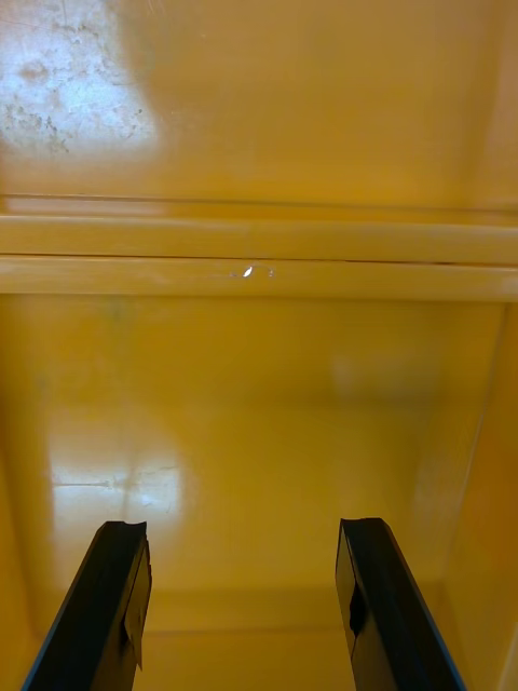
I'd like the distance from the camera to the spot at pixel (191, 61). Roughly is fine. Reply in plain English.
Roughly 0.20m from the viewpoint.

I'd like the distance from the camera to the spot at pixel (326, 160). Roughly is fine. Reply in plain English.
Roughly 0.22m from the viewpoint.

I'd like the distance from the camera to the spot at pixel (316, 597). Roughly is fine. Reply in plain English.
Roughly 0.31m from the viewpoint.

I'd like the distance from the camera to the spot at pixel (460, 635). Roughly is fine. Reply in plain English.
Roughly 0.30m from the viewpoint.

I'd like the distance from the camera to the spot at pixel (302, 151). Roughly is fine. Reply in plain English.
Roughly 0.21m from the viewpoint.

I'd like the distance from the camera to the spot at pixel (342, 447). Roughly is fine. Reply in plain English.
Roughly 0.27m from the viewpoint.

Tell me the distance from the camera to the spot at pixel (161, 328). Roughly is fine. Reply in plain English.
0.24m from the camera.

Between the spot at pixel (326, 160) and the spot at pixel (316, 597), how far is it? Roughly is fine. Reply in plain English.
0.30m or so.

